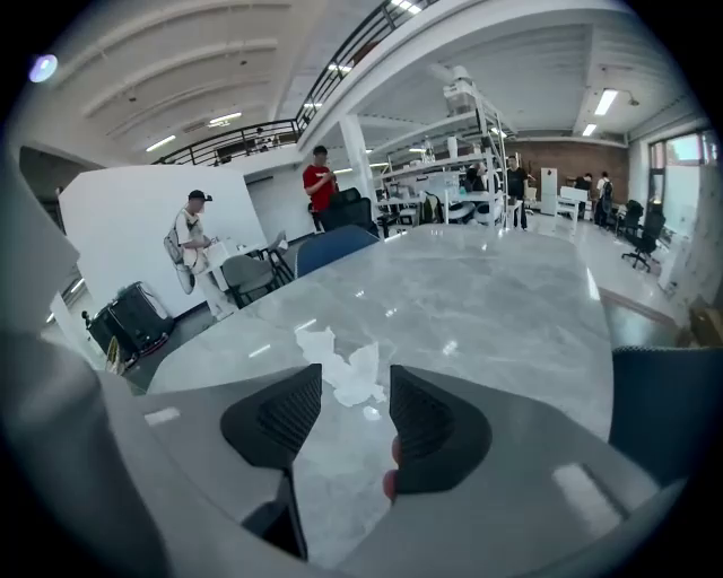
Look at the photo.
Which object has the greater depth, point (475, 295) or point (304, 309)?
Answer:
Point (304, 309).
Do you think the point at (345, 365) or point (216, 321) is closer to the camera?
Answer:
The point at (345, 365).
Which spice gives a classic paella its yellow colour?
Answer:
Saffron
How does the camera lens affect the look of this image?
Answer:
The wide fisheye view bends straight lines and leaves the corners dark.
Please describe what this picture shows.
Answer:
A gripper with two dark jaws is held over a shiny table with a crumpled whitish item on it, in a large open workspace with chairs, shelves and several people in the background.
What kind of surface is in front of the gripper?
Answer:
It is a glossy grey tabletop with a marbled pattern.
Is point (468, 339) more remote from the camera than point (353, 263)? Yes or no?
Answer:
No.
